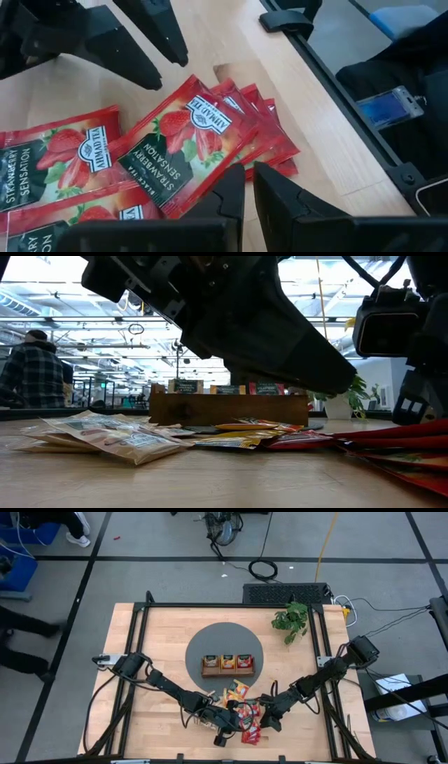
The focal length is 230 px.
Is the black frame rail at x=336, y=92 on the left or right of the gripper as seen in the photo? Right
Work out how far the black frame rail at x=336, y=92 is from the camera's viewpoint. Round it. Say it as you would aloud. Twenty-one centimetres
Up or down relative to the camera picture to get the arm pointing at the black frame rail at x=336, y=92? Up
